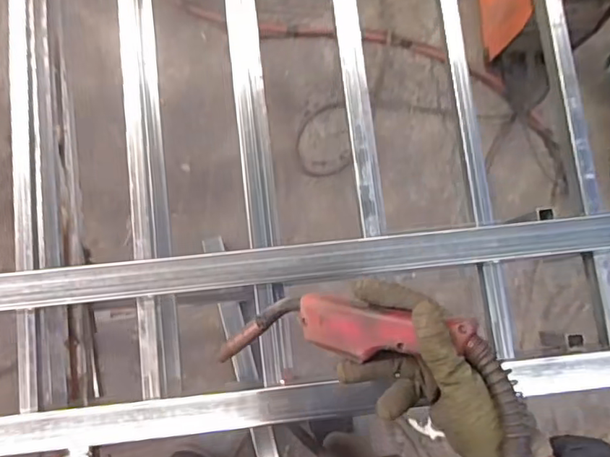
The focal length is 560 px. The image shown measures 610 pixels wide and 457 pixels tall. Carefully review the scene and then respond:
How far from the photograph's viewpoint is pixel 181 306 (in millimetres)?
1313

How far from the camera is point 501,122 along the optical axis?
151.1cm

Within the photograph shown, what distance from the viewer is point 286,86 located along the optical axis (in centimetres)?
150.0

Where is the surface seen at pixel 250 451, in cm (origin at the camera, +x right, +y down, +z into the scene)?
(-13.4, 52.9, 132.5)

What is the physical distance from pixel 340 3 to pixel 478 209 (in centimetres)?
29.8

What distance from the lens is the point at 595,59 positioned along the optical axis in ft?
5.09

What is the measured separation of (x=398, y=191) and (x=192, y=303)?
612mm

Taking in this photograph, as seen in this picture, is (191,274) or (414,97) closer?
(191,274)

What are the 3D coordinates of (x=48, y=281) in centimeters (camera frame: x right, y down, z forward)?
(-27.7, 5.7, 58.3)

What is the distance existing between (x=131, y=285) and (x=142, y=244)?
4.9 centimetres

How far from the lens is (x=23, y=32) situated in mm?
642

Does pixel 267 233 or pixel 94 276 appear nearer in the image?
pixel 94 276

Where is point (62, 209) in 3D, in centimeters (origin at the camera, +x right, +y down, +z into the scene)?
(-29.8, -2.4, 66.6)

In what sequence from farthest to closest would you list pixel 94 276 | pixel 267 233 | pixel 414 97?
pixel 414 97 → pixel 267 233 → pixel 94 276

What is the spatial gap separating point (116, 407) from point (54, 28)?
0.48 meters

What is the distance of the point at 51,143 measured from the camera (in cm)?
66.6

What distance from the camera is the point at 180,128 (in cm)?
141.9

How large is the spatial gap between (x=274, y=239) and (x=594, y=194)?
368 millimetres

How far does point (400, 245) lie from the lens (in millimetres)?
636

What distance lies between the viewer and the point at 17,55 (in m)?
0.63

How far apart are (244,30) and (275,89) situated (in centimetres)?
82.9

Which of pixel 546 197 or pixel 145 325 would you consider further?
pixel 546 197

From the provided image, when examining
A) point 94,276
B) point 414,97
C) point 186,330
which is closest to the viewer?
point 94,276
